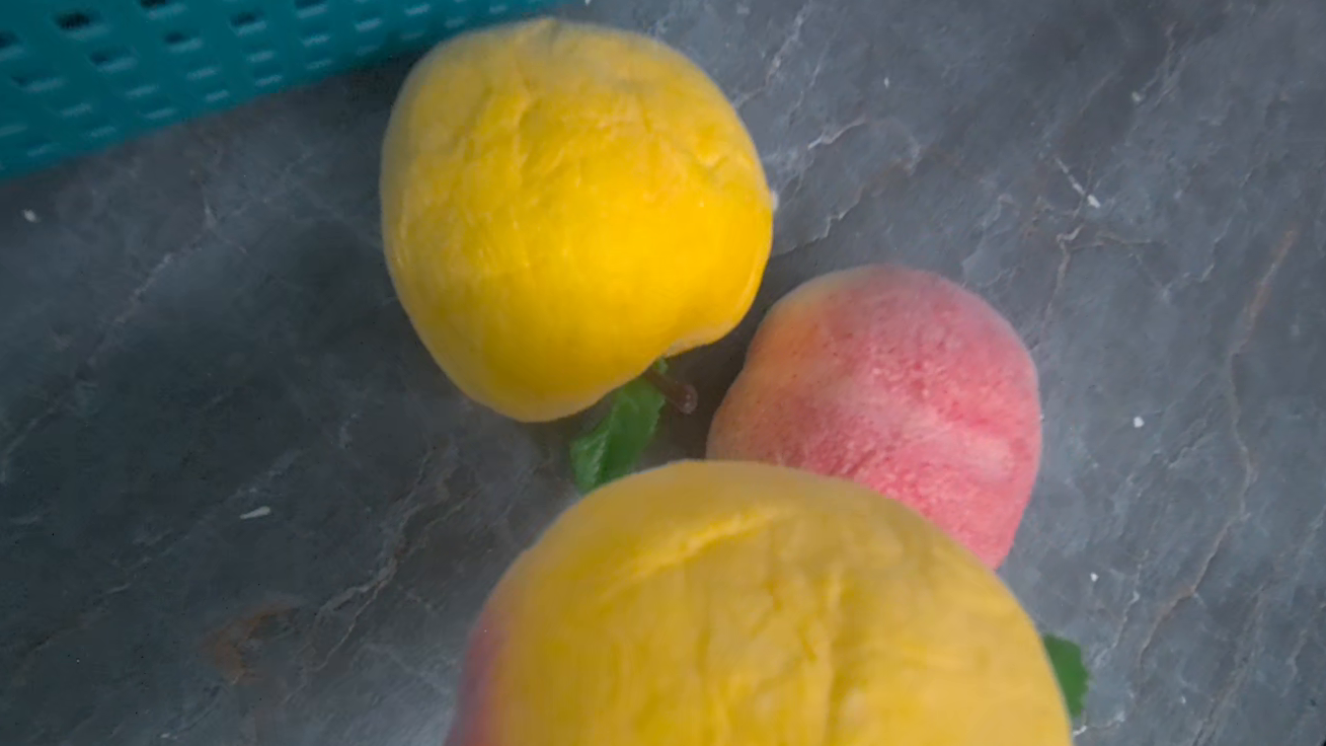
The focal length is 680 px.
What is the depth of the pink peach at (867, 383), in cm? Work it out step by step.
Actual span ≈ 6.6 cm
Edge pixels: (754, 340), (1040, 449)
Span in pixels = √((1040 - 754)² + (449 - 340)²) = 306 px
Depth = focal length × actual span / span in pixels = 680 × 6.6 / 306 = 14.7 cm
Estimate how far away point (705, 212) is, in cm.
12.3
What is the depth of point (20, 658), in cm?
13.7
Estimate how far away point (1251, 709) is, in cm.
26.7
